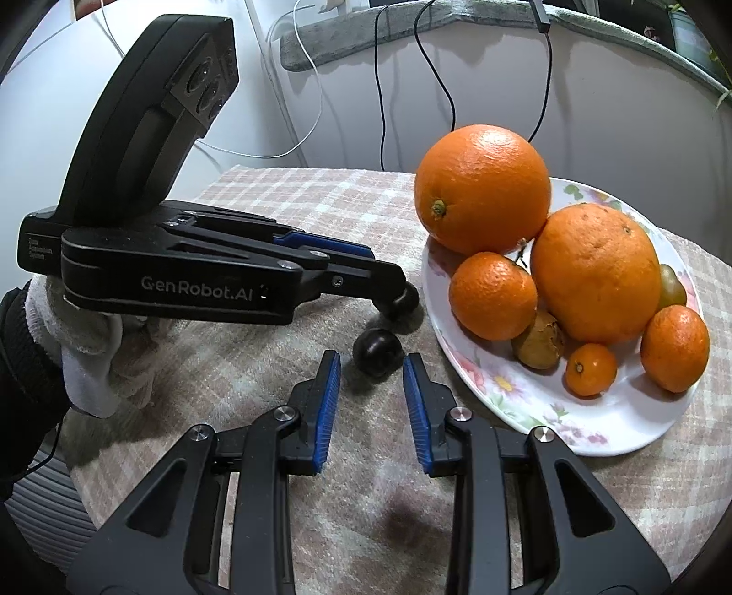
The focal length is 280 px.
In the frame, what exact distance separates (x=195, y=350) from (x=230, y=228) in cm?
9.7

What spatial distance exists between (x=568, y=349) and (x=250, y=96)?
1.829 ft

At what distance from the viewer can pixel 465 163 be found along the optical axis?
0.099m

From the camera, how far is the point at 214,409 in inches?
5.42

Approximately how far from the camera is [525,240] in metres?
0.110

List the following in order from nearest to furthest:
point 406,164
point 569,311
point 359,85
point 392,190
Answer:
1. point 569,311
2. point 392,190
3. point 359,85
4. point 406,164

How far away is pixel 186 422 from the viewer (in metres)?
0.133

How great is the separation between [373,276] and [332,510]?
11.0cm

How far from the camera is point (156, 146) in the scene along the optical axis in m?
0.071

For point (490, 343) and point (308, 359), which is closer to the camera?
point (490, 343)

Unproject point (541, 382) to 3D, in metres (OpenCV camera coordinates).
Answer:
(0.077, 0.042, 0.103)

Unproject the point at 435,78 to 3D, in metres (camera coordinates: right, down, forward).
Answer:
(0.095, -0.300, 0.310)

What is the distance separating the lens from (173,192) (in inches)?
12.96

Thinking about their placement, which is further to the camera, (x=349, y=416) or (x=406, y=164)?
(x=406, y=164)

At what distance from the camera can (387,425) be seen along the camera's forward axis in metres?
0.121

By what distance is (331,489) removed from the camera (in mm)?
103

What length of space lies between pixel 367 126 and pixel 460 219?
410 mm

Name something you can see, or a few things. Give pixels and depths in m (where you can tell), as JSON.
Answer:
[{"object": "flowered plate", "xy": [595, 430]}, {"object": "checked tablecloth", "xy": [275, 197], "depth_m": 0.283}, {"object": "dark plum", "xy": [378, 351], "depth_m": 0.129}]
